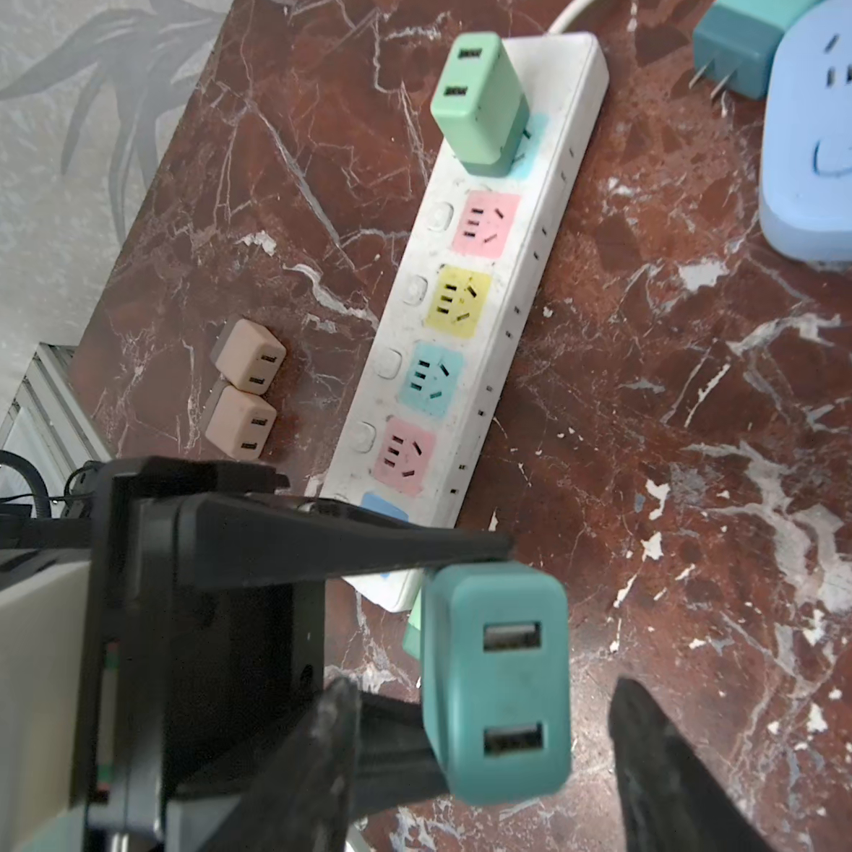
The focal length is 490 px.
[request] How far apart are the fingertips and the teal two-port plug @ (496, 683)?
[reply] 0.006 m
